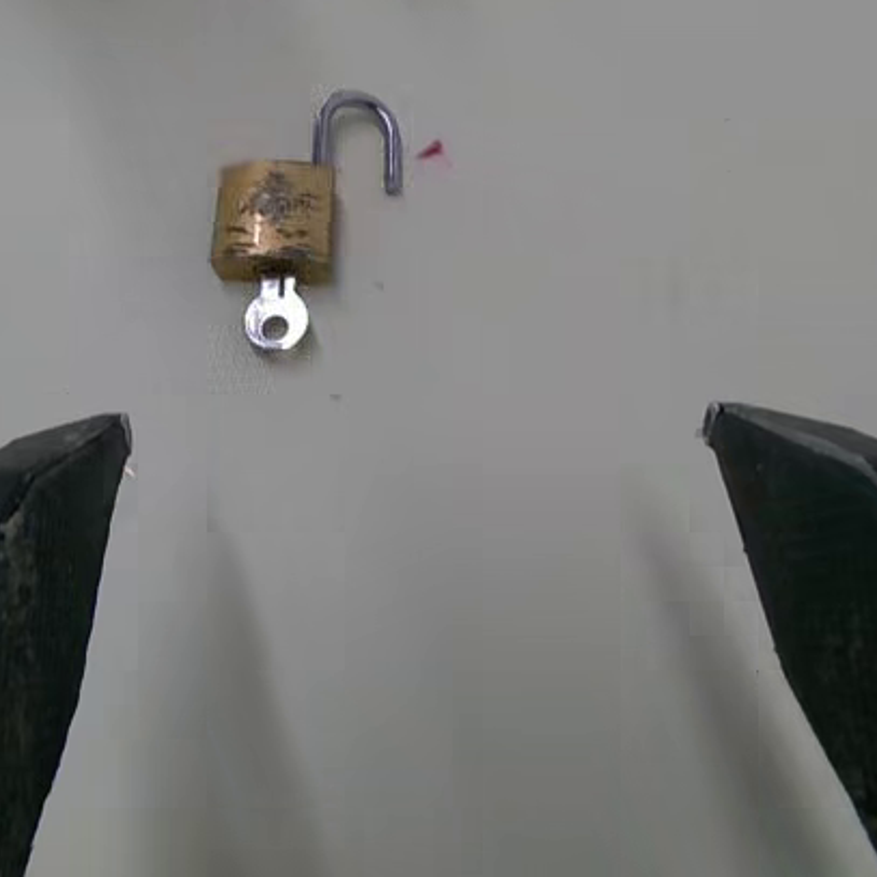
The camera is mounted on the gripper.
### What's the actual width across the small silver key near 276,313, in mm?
12 millimetres.

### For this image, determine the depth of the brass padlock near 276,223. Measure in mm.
164 millimetres.

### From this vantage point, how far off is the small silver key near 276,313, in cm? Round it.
16 centimetres.

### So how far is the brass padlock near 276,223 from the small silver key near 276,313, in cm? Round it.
2 centimetres.

